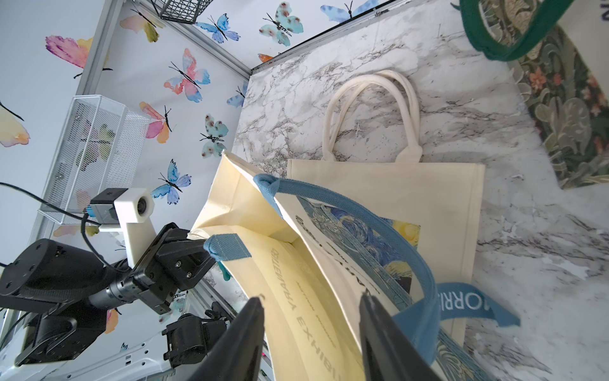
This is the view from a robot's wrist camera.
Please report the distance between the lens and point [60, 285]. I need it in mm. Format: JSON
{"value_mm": 228}
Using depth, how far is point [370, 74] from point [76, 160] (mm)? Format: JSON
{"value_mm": 720}
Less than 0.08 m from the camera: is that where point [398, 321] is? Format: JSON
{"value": false}
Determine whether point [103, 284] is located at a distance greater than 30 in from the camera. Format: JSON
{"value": false}
